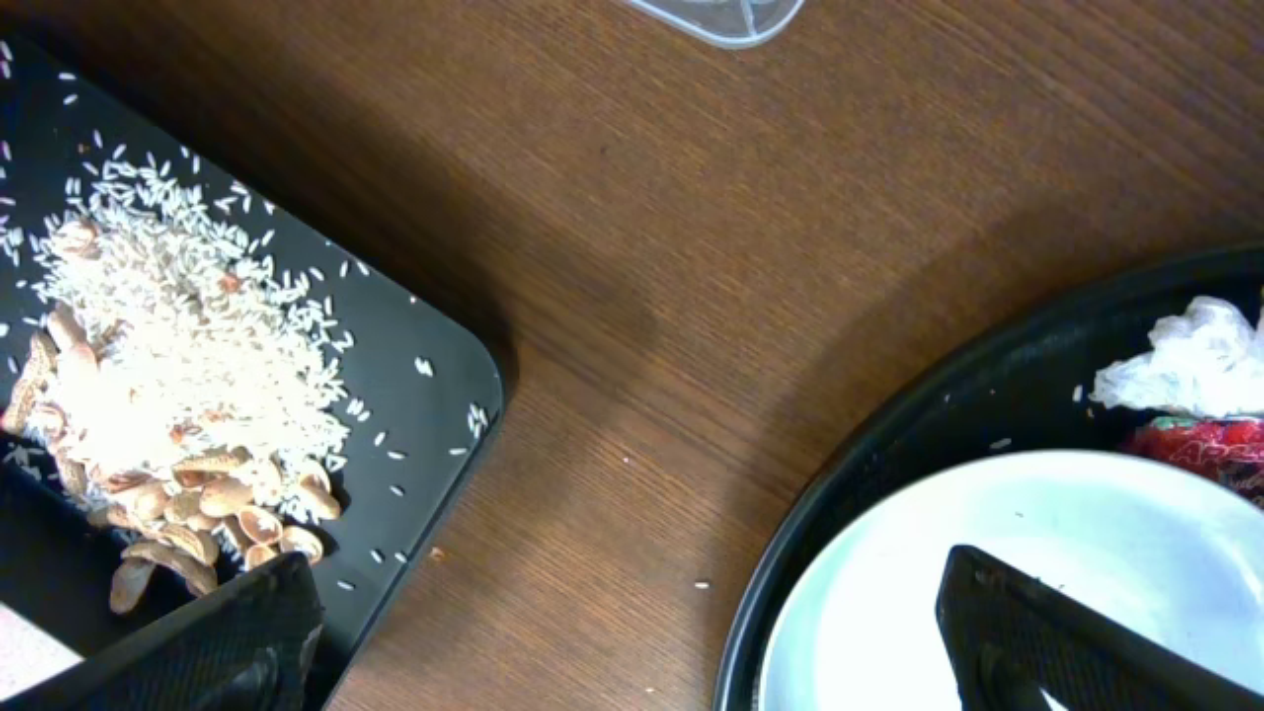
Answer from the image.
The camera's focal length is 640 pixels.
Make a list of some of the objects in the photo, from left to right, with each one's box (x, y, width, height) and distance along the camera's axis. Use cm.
black rectangular tray: [0, 34, 506, 673]; 24.3 cm
peanut shell: [109, 559, 45, 55]; 25.2 cm
peanut shell: [122, 541, 95, 53]; 26.0 cm
peanut shell: [199, 478, 54, 39]; 25.3 cm
peanut shell: [237, 506, 45, 39]; 25.6 cm
peanut shell: [296, 476, 46, 43]; 25.3 cm
black round tray: [713, 245, 551, 466]; 21.4 cm
white plate: [758, 450, 506, 261]; 21.5 cm
crumpled white tissue: [1090, 296, 174, 123]; 18.8 cm
red plastic wrapper: [1124, 417, 140, 91]; 20.0 cm

